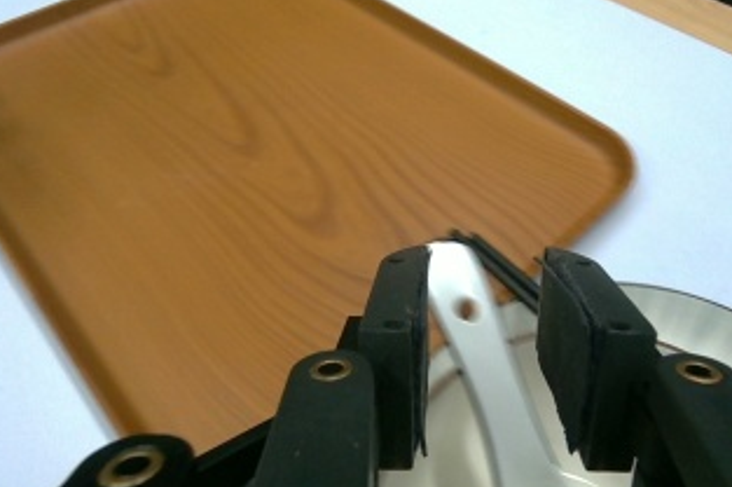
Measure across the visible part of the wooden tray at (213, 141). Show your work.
True span ≈ 26.4 cm
Edge pixels: (27, 279), (444, 37)
Span in pixels = √((444 − 27)² + (279 − 37)²) = 482 px
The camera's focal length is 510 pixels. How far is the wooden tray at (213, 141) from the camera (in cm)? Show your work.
Depth = focal length × true span / span in pixels = 510 × 26.4 / 482 = 27.9 cm
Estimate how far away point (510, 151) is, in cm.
27.9
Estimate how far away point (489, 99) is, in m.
0.302
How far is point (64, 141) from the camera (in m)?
0.284
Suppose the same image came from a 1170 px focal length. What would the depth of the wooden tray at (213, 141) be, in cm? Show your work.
Depth = focal length × true span / span in pixels = 1170 × 26.4 / 482 = 64.1 cm
